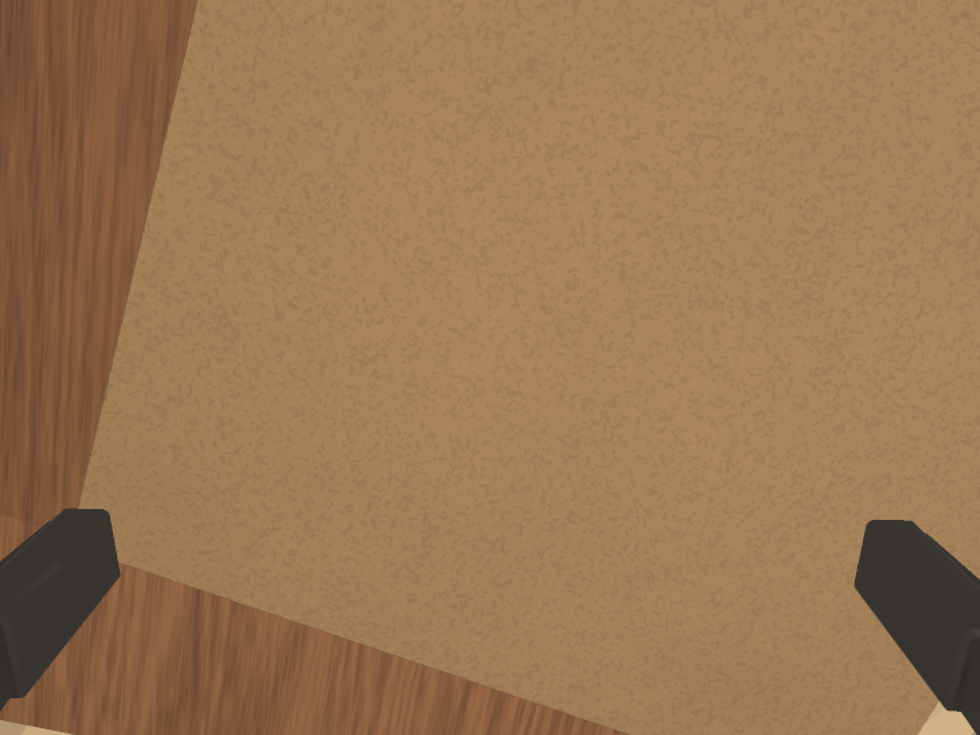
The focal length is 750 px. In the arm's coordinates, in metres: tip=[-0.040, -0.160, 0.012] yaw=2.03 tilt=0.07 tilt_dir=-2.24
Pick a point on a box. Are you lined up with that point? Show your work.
Box: at (564, 342)
Where the gripper would land: (501, 368)
Offset right in the picture ≈ 0.014 m
Offset up in the picture ≈ 0.006 m
Picture right, in the arm's axes = (cos(yaw), sin(yaw)) = (cos(2.03), sin(2.03)) = (-0.443, 0.896)
Picture up, in the arm's axes = (-sin(yaw), cos(yaw)) = (-0.896, -0.443)
Move = offset right × picture right + offset up × picture up = 0.014 × (-0.443, 0.896) + 0.006 × (-0.896, -0.443) = (-0.012, 0.010) m
New position = tip + move = (-0.040, -0.160) + (-0.012, 0.010) = (-0.052, -0.150) m
Distance to move = √((-0.012)² + 0.010²) = 0.016 m
Lined up (within 0.02 m)? 0.016 < 0.02, so yes
